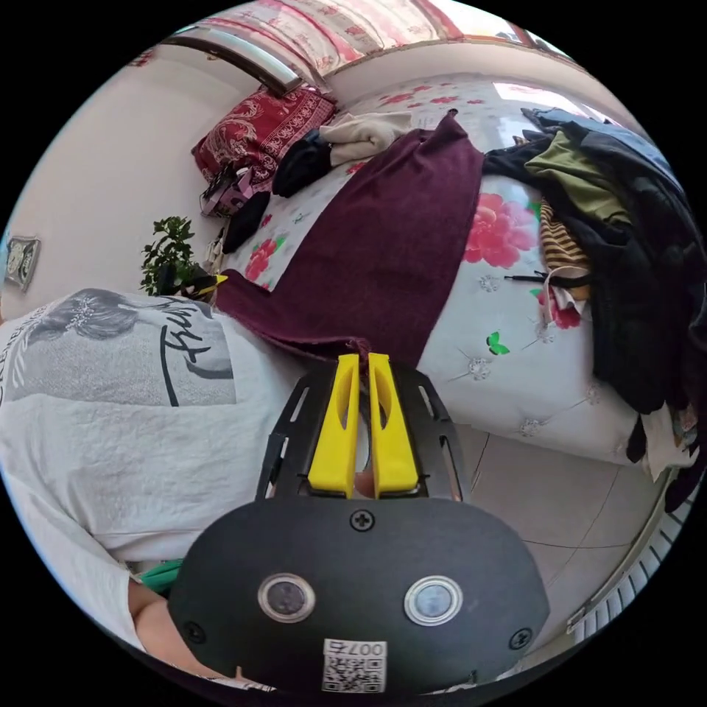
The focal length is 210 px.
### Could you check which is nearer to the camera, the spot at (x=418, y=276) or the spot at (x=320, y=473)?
The spot at (x=320, y=473), it seems.

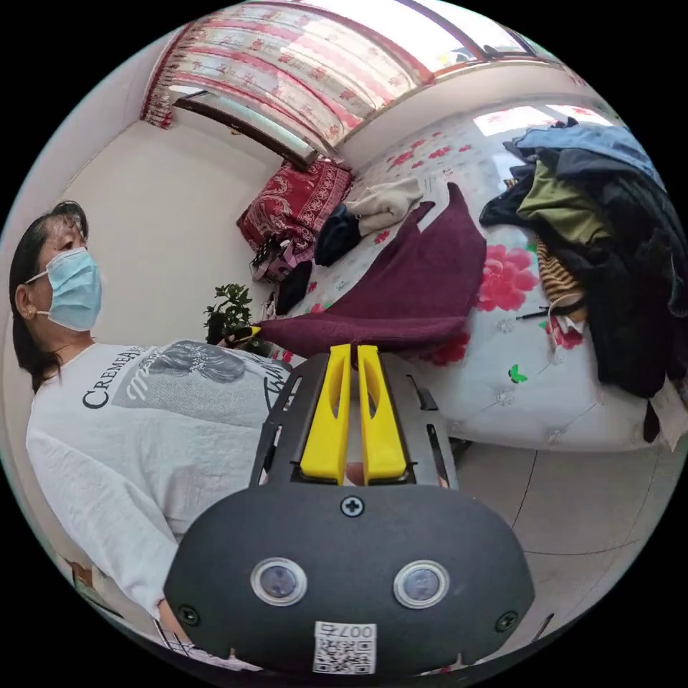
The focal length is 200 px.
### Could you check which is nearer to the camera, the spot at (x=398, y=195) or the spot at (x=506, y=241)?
The spot at (x=506, y=241), it seems.

